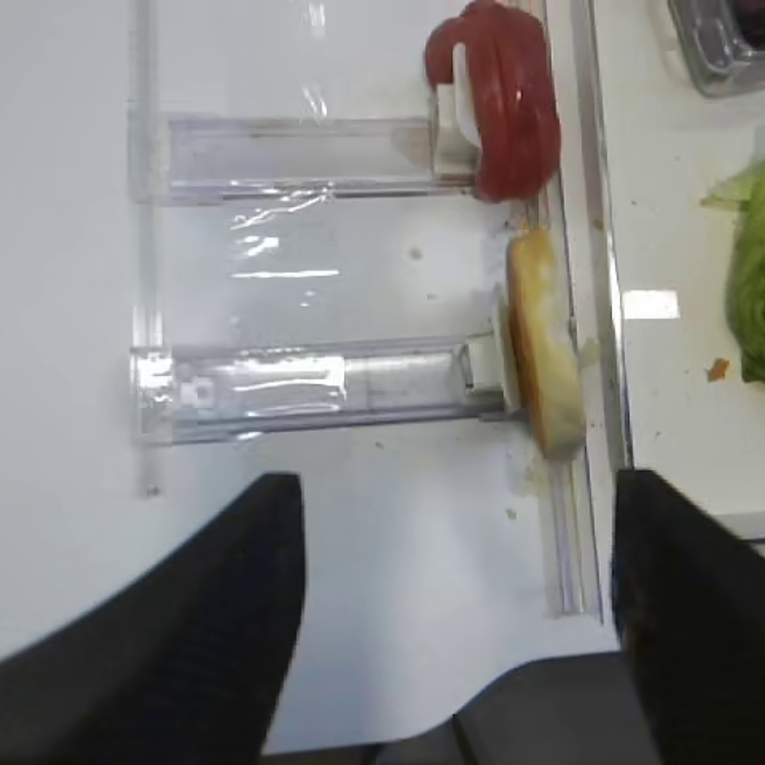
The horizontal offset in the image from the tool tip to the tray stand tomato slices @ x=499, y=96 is 0.019 m right.
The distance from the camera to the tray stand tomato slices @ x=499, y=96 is 0.301 m.
